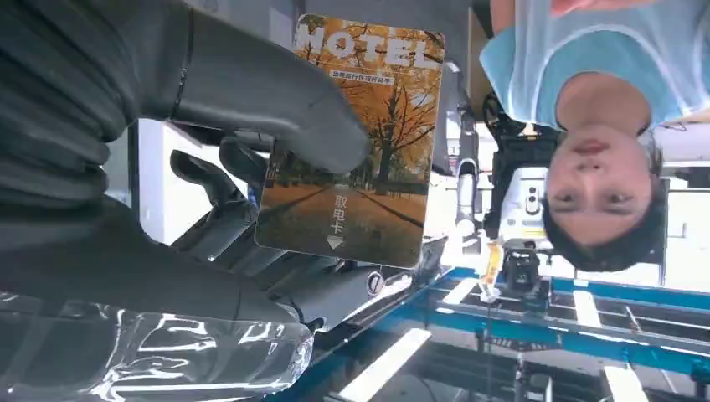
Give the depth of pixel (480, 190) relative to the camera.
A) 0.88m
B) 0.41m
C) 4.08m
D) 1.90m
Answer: D
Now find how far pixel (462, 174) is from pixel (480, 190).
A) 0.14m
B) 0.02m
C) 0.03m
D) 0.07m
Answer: A
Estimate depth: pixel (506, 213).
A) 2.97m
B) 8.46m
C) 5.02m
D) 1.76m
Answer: D
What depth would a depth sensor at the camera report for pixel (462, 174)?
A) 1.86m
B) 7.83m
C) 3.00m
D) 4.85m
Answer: A
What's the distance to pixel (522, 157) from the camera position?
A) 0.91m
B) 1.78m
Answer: B
